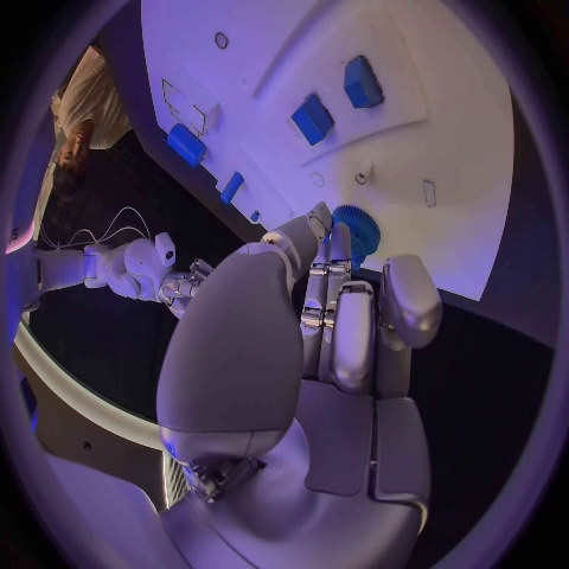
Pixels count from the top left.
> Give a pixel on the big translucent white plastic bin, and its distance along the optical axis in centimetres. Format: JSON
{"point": null, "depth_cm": null}
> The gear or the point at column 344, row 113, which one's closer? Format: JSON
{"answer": "point at column 344, row 113"}
